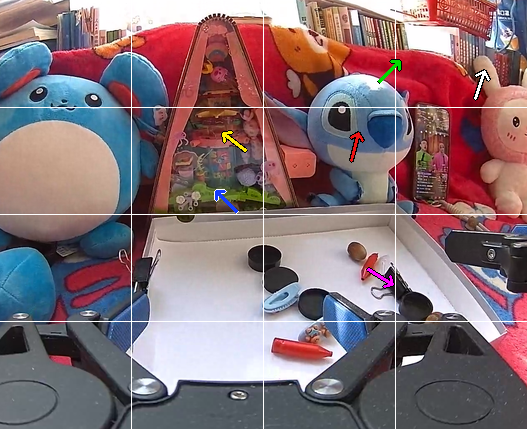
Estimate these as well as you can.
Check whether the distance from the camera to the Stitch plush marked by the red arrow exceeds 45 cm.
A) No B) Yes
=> A) No
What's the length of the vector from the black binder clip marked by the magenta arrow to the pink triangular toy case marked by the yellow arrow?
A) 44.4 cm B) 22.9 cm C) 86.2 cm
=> B) 22.9 cm
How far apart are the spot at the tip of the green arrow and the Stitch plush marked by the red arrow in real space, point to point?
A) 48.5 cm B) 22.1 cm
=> B) 22.1 cm
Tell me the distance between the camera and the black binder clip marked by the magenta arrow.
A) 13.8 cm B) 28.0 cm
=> B) 28.0 cm
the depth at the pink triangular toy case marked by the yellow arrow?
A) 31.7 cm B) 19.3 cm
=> A) 31.7 cm
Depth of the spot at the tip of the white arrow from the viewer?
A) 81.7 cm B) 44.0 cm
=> B) 44.0 cm
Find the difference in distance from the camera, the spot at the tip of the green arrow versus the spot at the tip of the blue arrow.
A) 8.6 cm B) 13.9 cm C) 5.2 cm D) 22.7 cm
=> A) 8.6 cm
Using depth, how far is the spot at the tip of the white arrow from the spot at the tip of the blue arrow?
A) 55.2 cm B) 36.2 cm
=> A) 55.2 cm
